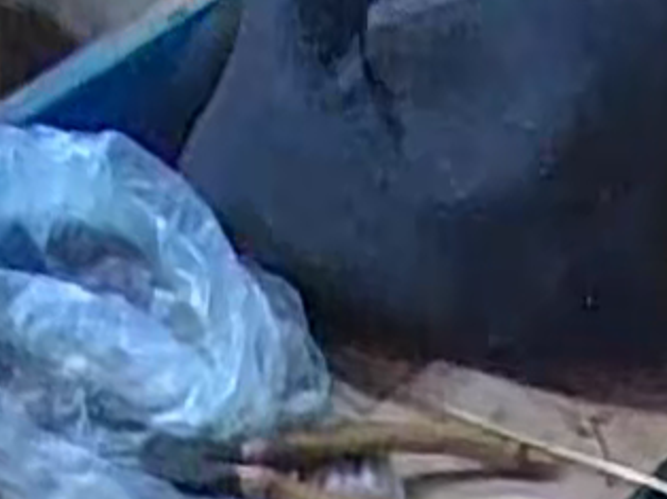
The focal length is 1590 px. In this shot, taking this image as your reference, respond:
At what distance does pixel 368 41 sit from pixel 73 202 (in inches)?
5.42

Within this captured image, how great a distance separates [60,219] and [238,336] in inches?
3.84

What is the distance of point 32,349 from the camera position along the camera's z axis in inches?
24.65

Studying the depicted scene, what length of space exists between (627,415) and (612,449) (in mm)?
18

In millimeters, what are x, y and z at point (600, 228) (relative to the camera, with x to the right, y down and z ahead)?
(112, -9, 674)

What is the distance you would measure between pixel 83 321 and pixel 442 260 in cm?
16.1

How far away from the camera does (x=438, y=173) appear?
66.5 cm

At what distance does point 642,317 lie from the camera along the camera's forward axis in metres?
0.68

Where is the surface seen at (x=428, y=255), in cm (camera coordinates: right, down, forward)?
(4.1, 0.3, 68.8)

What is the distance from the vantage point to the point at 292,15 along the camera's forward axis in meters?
0.66

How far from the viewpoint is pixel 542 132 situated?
2.161ft

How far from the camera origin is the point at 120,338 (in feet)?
2.04

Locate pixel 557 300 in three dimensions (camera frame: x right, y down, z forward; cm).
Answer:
(9.6, 2.2, 68.7)

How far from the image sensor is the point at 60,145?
64.2 centimetres

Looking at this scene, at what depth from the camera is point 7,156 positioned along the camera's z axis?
64.1 centimetres

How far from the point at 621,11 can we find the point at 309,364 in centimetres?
18.7

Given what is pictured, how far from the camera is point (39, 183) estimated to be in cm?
65.0

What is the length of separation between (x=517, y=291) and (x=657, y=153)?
0.271ft
